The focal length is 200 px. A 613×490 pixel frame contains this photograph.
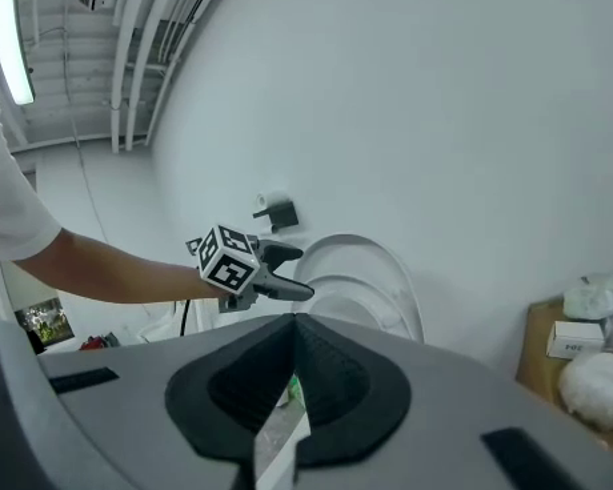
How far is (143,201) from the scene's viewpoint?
2212 mm

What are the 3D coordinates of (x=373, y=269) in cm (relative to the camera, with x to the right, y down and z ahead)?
(16.9, 6.4, 50.0)

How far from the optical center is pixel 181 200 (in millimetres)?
1728

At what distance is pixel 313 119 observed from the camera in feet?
2.037

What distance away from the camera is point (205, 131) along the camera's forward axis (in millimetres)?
1108

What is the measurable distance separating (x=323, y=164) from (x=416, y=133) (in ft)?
1.051

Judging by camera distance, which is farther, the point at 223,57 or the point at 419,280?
the point at 223,57

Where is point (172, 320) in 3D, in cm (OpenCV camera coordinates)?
(-125.9, 75.9, 168.2)

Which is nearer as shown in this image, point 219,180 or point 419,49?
point 419,49

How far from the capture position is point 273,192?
78.9cm

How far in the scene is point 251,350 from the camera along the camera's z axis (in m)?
0.080

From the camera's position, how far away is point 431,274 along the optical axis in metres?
0.557

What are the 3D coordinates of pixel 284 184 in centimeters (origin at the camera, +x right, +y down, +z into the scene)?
(-9.2, -25.3, 81.1)

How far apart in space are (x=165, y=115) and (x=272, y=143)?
1.795 meters

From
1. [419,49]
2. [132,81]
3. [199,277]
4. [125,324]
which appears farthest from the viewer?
[125,324]

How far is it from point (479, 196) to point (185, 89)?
1.936 m

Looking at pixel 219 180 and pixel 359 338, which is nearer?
pixel 359 338

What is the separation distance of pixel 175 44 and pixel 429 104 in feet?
6.312

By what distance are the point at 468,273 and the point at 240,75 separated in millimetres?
1248

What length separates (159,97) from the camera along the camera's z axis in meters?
1.378

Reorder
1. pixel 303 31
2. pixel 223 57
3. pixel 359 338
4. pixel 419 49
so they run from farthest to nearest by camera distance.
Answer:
pixel 223 57 → pixel 303 31 → pixel 419 49 → pixel 359 338

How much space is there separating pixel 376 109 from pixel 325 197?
1.102ft

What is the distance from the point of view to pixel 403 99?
1.424 feet
